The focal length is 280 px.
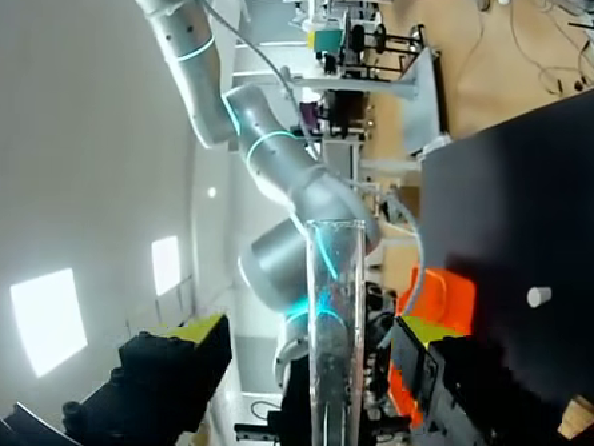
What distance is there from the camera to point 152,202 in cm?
273.4

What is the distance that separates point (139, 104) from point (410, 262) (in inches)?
121.00

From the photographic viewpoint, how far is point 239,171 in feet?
16.93

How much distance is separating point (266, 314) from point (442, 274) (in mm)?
5265

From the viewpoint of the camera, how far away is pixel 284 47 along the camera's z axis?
4943 millimetres

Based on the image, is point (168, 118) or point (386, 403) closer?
point (386, 403)

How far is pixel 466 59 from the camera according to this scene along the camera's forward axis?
4.463 ft

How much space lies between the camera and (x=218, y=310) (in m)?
4.56

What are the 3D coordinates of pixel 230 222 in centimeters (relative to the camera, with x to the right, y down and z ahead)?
(-123.9, -0.7, 518.3)

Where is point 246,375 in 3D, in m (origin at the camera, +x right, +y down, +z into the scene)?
(-1.102, 3.258, 5.363)

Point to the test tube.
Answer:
(335, 346)

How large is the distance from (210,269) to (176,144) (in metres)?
2.00

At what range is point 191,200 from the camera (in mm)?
3654

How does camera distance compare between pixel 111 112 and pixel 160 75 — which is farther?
pixel 160 75

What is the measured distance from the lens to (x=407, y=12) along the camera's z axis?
213.8 centimetres

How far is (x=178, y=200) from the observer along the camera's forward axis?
3375 millimetres

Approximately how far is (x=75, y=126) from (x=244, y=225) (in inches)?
150.67

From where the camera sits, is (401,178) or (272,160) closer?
(272,160)
